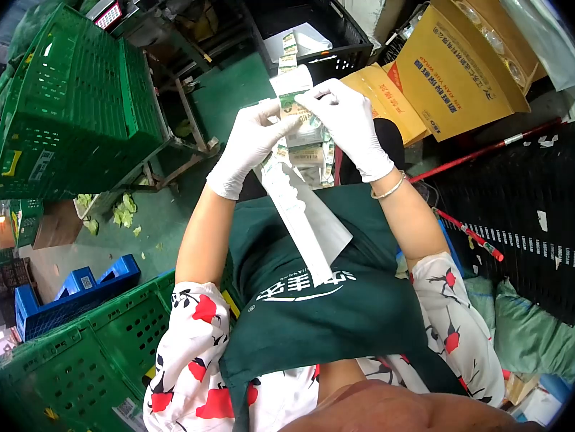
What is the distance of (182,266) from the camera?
0.325m

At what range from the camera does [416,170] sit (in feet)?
3.268

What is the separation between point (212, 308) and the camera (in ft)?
0.916

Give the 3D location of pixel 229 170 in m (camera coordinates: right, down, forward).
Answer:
(-0.075, -0.059, 0.278)

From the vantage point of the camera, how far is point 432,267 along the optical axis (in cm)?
28.4

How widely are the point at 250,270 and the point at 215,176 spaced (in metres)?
0.301

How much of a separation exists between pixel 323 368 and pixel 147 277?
1.521 meters

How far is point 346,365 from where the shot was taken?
0.194 m

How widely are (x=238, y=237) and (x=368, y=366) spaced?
1.516 ft

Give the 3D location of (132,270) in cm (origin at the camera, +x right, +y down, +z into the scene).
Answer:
(-106.8, 37.7, 121.8)

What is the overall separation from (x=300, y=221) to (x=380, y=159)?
13.3 centimetres

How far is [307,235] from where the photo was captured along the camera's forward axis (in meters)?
0.261

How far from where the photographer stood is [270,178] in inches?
11.40

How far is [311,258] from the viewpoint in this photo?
0.253 m

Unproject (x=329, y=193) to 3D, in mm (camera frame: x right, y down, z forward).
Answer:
(98, -52, 507)

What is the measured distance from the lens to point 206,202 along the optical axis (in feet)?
0.982

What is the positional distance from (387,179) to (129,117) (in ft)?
2.369
